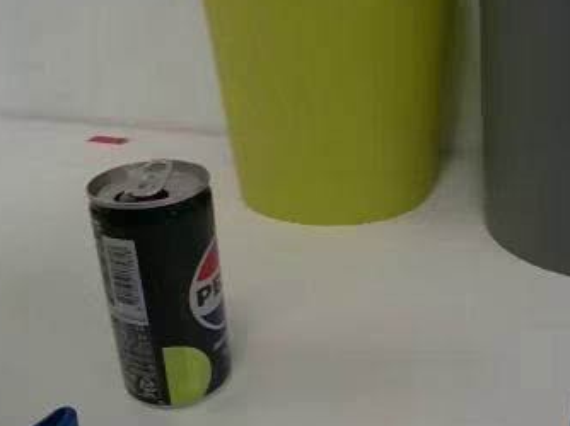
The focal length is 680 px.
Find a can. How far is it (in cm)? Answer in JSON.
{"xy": [157, 246], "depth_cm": 27.4}
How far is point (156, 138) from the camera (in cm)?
68.8
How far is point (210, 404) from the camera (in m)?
0.313
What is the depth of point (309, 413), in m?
0.305
